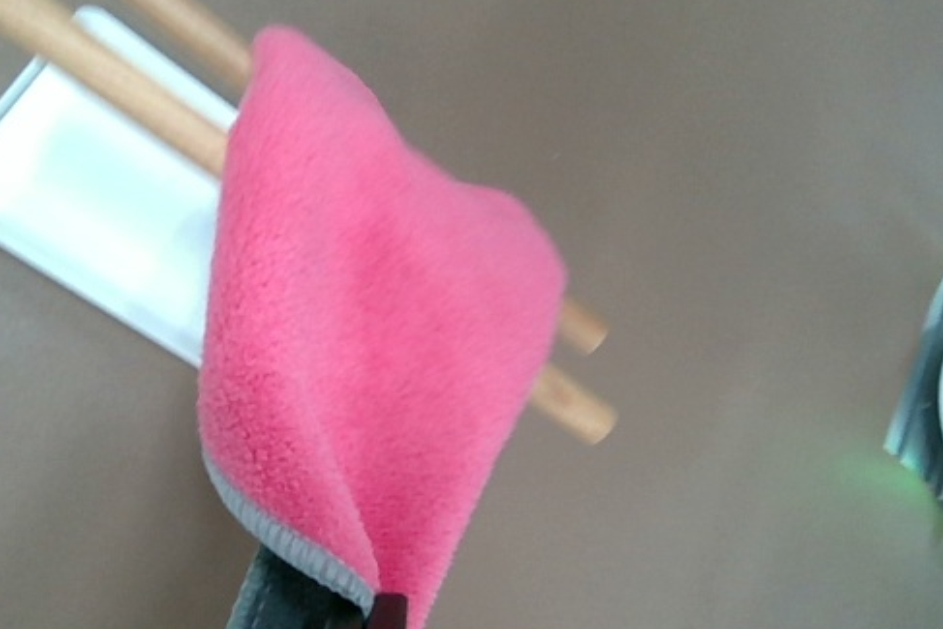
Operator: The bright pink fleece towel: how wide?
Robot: 87 millimeters
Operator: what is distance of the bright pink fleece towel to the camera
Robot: 196 millimeters
